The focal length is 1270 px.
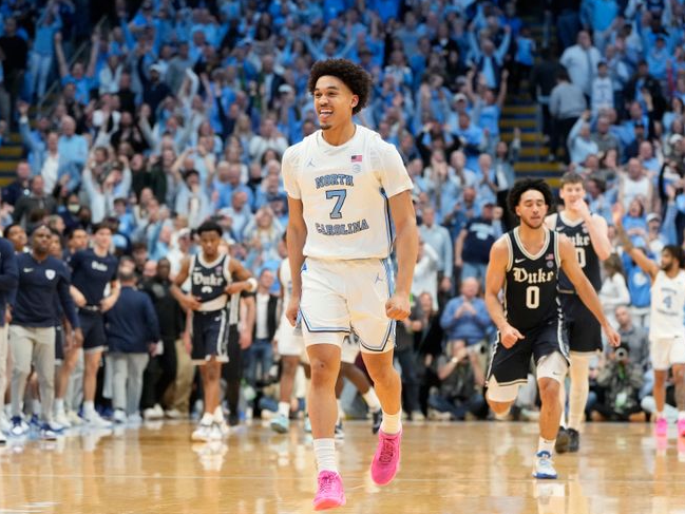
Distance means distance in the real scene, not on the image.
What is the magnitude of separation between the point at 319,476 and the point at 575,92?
53.8 ft

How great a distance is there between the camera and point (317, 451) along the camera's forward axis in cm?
674

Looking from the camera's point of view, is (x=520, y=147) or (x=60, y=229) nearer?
(x=60, y=229)

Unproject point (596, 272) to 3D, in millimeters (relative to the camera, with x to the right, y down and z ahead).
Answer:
(2272, 141, 11364)

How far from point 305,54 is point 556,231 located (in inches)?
530

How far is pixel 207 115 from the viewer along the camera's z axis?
22.1m

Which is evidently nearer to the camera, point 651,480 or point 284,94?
point 651,480

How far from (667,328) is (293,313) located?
347 inches

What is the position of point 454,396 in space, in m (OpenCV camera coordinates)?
(1.57, 1.95, 17.80)

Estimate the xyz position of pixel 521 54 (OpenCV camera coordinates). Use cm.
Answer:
(336, -379, 2375)

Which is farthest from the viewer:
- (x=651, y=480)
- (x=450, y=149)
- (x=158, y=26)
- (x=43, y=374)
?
(x=158, y=26)

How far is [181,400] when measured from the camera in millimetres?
17845

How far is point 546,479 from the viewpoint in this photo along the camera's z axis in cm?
892

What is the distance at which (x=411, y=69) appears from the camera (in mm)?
23060

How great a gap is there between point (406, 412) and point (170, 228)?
14.3 feet

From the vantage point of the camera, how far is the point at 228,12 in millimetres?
24800

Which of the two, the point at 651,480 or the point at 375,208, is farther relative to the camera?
the point at 651,480

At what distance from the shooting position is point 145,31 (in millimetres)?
23982

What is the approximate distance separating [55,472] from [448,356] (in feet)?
30.3

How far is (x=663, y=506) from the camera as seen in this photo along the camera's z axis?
24.2 ft

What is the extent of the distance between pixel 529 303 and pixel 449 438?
14.1ft

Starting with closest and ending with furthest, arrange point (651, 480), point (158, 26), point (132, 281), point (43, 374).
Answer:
1. point (651, 480)
2. point (43, 374)
3. point (132, 281)
4. point (158, 26)

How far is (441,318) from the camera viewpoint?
1771cm
